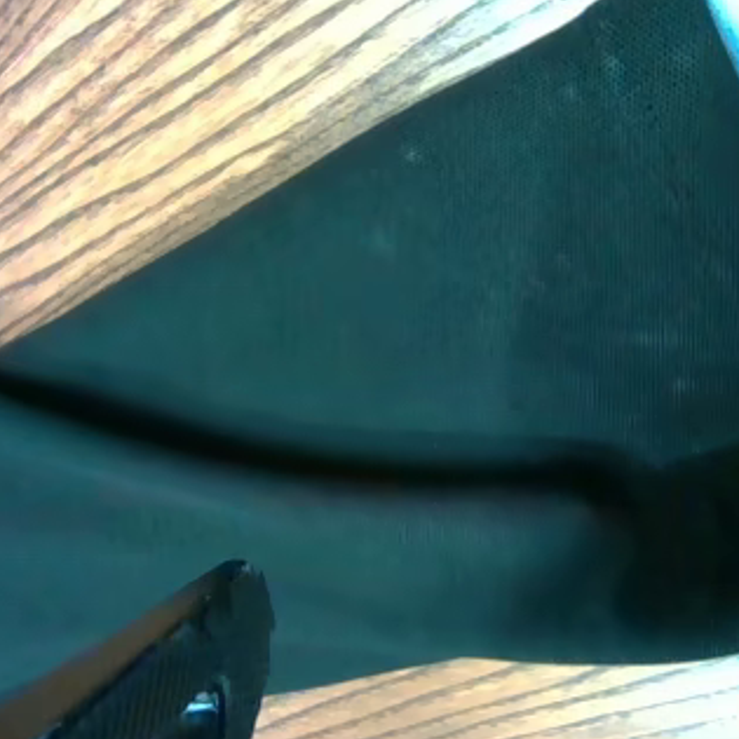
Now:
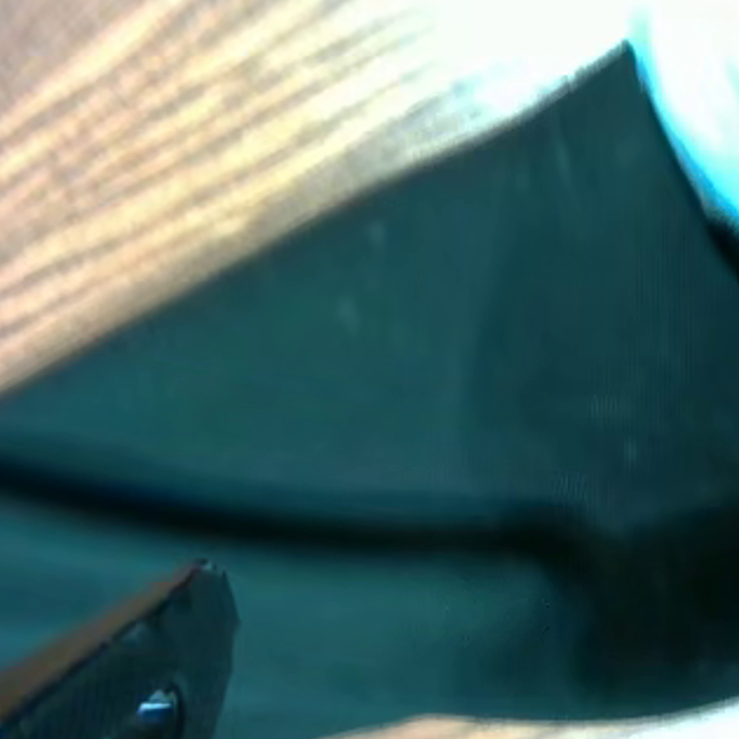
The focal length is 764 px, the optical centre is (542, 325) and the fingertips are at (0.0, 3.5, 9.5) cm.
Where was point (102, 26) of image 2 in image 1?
out of view
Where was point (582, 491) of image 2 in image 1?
[626, 427]
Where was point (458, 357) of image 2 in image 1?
[494, 286]
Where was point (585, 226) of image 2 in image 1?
[636, 138]
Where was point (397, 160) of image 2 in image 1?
[421, 82]
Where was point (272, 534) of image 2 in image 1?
[306, 475]
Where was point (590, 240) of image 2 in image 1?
[634, 154]
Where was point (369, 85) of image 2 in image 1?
[390, 3]
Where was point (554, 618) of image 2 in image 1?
[596, 556]
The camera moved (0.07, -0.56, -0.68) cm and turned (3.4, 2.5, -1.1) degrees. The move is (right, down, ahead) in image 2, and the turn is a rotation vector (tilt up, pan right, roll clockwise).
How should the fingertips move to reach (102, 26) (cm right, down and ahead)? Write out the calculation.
In image 1: out of view, so can't triangulate
Estimated depth ~ 18.2 cm
Right of the camera = (x - centre x) * depth / focal length = (102 - 542) * 18.2 / 764 = -10.5 cm
Down from the camera = (y - centre y) * depth / focal length = (26 - 325) * 18.2 / 764 = -7.1 cm
From the fingertips = (right, down, depth) - fingertips = (-10.5, -7.1, 18.2) - (0.0, 3.5, 9.5) = (-10.5, -10.6, 8.7) cm
Is that point where the fingertips would close? no
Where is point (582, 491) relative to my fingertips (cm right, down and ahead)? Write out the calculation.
In image 1: (626, 427)
Lens distortion: small
Without the rotation = (626, 427) rotated by (-3.4, -2.5, 1.1) degrees = (591, 474)
Disparity in y = 474 - 491 = -17 px
Pixels from centre = 474 - 325 = 149 px
Depth = (focal length * move down - pixels from centre * move ahead) / disparity = (764 * (-0.56) - 149 * (-0.68)) / (-17) = (-427.84 - (-101.32)) / (-17) = -326.52 / (-17) = 19.2 cm
Right of the camera = (x - centre x) * depth / focal length = (582 - 542) * 19.2 / 764 = 1.0 cm
Down from the camera = (y - centre y) * depth / focal length = (491 - 325) * 19.2 / 764 = 4.2 cm
From the fingertips = (right, down, depth) - fingertips = (1.0, 4.2, 19.2) - (0.0, 3.5, 9.5) = (1.0, 0.7, 9.7) cm
Is that point where the fingertips would close? no
